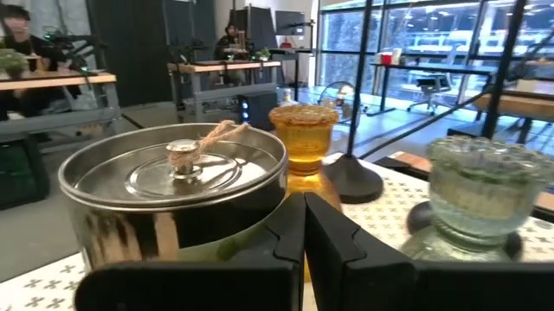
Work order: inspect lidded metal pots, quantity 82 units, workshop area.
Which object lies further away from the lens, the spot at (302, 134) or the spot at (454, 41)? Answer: the spot at (454, 41)
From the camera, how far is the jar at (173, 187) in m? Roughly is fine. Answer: approximately 0.1 metres
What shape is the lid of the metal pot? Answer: Round
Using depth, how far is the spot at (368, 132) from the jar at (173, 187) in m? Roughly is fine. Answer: approximately 3.5 metres
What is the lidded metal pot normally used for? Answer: Cooking food
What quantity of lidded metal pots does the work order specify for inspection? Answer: The work order specifies 82 units.
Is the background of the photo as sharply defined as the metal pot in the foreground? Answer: No, the background appears softer and less detailed than the pot.
